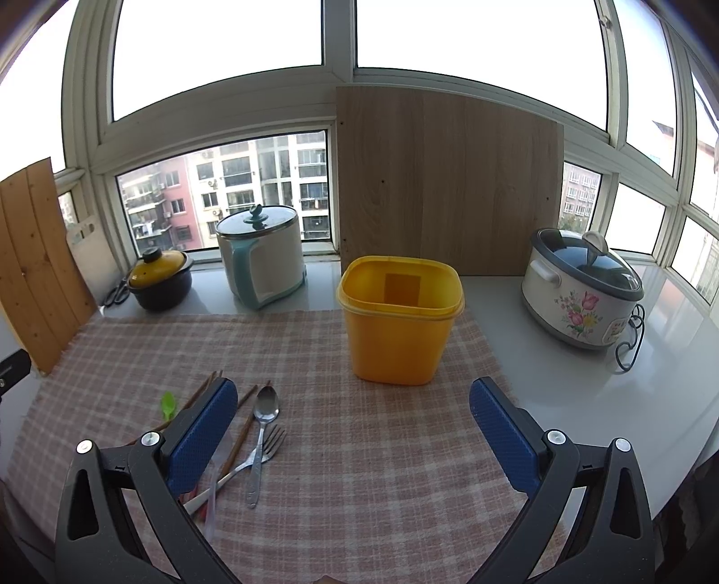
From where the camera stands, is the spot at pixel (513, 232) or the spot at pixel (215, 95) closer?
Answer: The spot at pixel (215, 95) is closer to the camera.
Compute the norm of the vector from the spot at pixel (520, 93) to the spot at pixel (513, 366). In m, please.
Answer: The distance is about 0.682 metres.
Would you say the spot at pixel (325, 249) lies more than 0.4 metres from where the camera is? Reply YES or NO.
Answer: YES
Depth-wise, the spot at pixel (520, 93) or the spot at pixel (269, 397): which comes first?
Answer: The spot at pixel (269, 397), by the look of it.
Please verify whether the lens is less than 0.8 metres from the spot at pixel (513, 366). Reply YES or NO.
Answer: YES
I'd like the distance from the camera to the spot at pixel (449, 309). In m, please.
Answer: Estimated at 0.278 metres.
